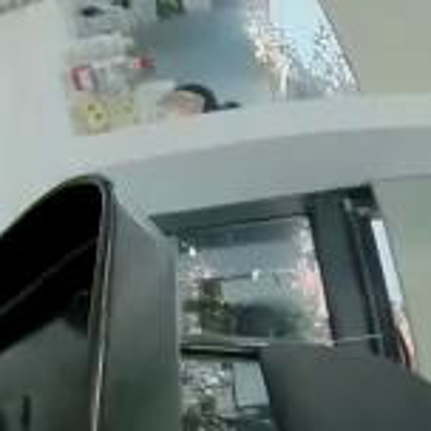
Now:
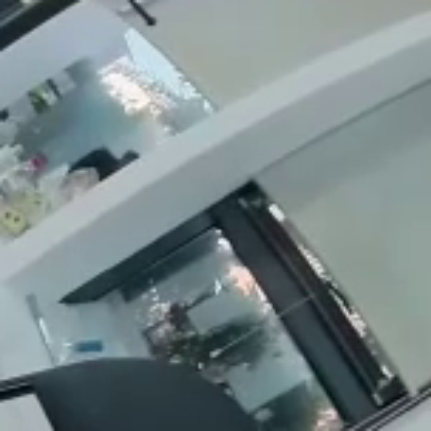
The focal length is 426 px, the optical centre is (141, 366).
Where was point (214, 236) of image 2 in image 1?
[298, 225]
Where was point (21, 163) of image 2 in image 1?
[127, 57]
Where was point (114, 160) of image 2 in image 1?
[219, 102]
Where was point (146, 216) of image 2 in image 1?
[238, 172]
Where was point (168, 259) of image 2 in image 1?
[241, 228]
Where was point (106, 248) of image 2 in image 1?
[184, 187]
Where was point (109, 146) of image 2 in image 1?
[214, 87]
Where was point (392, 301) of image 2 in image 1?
out of view
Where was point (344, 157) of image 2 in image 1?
out of view
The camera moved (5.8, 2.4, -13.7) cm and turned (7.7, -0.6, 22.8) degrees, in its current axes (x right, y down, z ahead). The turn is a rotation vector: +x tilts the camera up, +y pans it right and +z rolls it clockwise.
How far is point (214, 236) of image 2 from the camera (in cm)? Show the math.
In image 1: (298, 225)
Lens distortion: too large to triangulate
Depth ~ 133.1 cm
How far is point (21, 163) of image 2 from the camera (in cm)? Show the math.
In image 1: (127, 57)
Lens distortion: too large to triangulate
Depth ~ 120.8 cm
